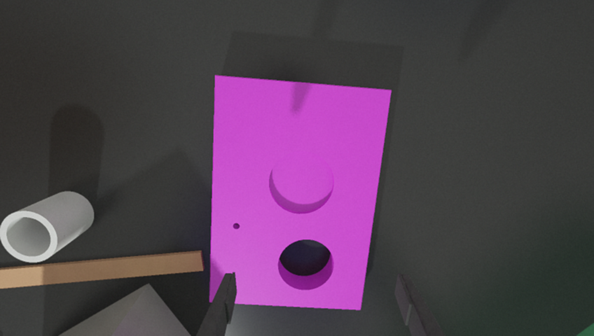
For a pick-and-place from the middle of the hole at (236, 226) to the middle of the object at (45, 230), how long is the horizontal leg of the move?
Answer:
118mm
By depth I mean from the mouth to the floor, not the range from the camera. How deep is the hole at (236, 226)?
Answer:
6mm
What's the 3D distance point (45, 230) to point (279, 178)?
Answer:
160mm
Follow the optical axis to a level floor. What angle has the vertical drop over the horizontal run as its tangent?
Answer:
77 degrees
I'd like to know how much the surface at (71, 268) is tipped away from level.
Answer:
0 degrees
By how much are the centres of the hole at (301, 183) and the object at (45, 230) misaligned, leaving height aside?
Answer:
163mm
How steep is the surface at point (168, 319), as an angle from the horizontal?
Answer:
90 degrees
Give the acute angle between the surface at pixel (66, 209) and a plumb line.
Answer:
1 degree
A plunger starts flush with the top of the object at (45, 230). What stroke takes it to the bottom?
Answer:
36mm
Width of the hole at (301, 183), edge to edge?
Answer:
42mm
